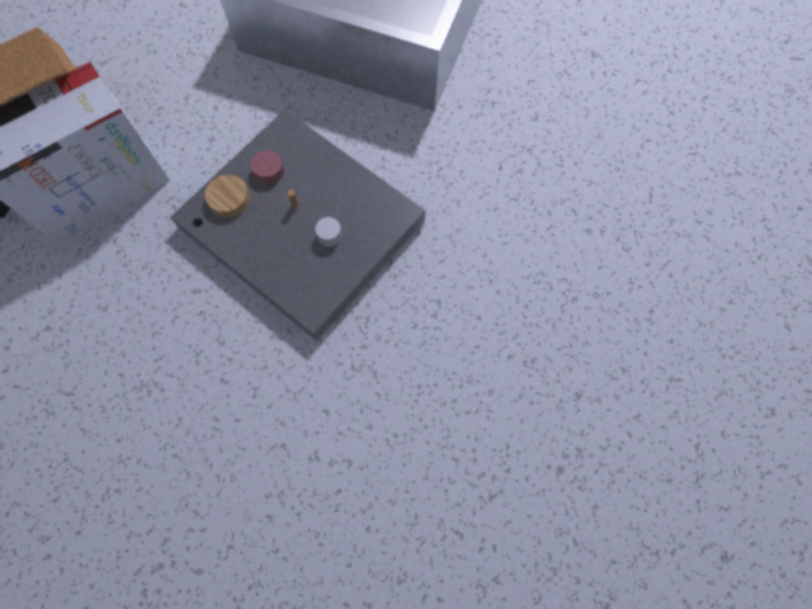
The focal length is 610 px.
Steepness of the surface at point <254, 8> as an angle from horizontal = 90°
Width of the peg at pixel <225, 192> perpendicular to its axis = 2.6 cm
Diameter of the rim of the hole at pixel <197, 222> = 0.7 cm
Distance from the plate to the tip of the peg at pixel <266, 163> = 0.9 cm
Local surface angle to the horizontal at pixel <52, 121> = 0°
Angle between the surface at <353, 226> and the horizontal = 0°
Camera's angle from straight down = 20°
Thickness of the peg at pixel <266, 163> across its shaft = 1.9 cm
